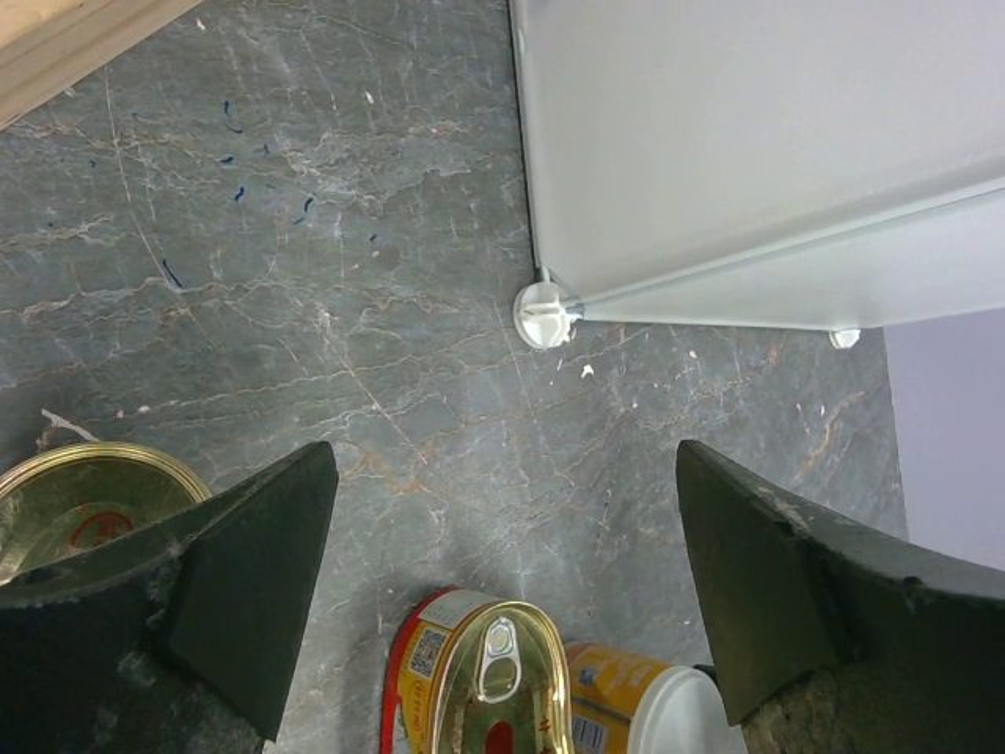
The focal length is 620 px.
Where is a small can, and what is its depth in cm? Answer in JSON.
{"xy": [476, 666], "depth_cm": 23.9}
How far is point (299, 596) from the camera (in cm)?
12.5
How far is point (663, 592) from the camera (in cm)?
38.2
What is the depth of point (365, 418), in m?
0.265
